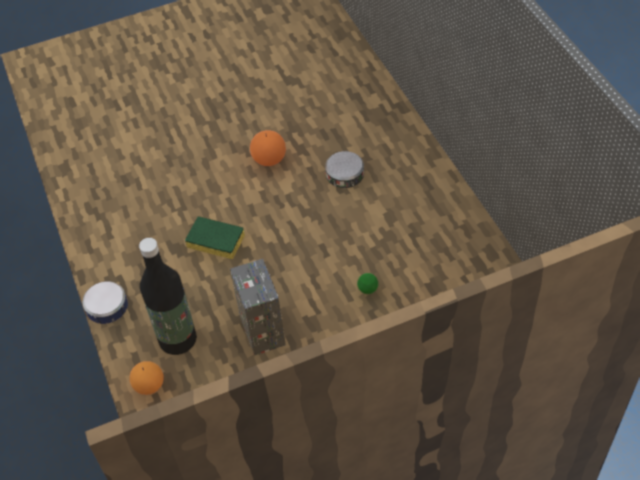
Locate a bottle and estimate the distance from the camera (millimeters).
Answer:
(166, 302), 1729 millimeters

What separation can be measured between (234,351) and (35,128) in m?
0.807

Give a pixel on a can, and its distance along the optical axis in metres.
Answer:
(105,302), 1.910 metres

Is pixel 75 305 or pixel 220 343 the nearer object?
pixel 220 343

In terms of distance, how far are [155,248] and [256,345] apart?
0.306 m

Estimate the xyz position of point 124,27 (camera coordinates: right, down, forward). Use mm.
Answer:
(-504, -548, 2485)

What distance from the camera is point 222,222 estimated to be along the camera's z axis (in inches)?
79.97

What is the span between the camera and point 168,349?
185.4 cm

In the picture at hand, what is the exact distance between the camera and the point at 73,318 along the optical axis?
3.008 metres

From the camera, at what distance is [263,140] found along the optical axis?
210.9cm

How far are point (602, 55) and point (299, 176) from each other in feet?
6.337

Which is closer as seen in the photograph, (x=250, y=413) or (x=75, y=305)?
(x=250, y=413)

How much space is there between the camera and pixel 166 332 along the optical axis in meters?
1.803

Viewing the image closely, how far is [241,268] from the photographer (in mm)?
1785

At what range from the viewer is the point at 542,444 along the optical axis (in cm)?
175.0

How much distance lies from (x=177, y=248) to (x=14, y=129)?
177.2 centimetres

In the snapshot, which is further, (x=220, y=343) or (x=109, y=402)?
(x=109, y=402)

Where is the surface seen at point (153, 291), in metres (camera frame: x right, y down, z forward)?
(-0.296, 0.092, 1.712)

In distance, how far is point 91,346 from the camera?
115.76 inches
